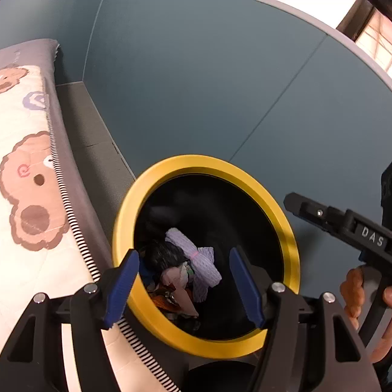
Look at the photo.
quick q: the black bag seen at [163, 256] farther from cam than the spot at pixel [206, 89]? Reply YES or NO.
NO

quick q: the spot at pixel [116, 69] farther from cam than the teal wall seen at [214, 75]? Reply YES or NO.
YES

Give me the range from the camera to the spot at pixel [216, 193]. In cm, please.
Around 31.3 cm

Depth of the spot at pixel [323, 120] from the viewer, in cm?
Around 26.2 cm

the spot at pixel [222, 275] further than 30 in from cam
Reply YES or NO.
NO

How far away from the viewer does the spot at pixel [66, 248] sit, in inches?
Around 5.9 in

